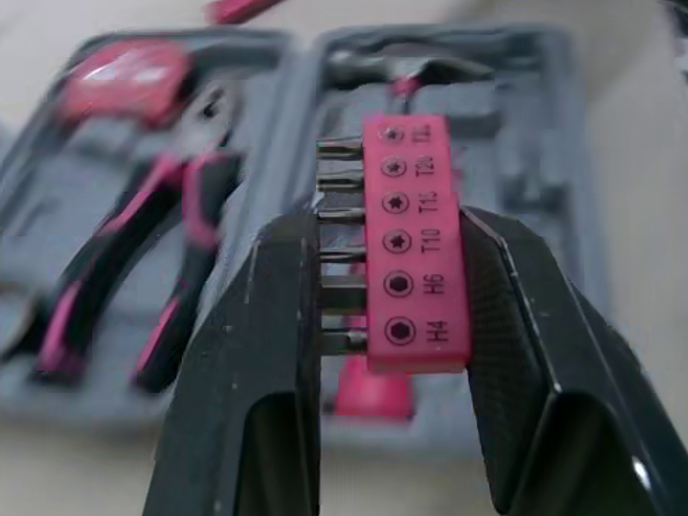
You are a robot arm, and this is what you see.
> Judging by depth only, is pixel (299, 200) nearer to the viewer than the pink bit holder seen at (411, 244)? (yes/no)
no
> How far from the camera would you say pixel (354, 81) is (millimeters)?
around 268 mm
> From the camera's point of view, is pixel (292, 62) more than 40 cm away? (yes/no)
no
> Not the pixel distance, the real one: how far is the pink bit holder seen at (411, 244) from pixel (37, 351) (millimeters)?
around 179 mm
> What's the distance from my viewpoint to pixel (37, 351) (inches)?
around 8.2 in
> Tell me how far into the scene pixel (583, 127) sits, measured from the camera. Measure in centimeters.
around 23.8 cm
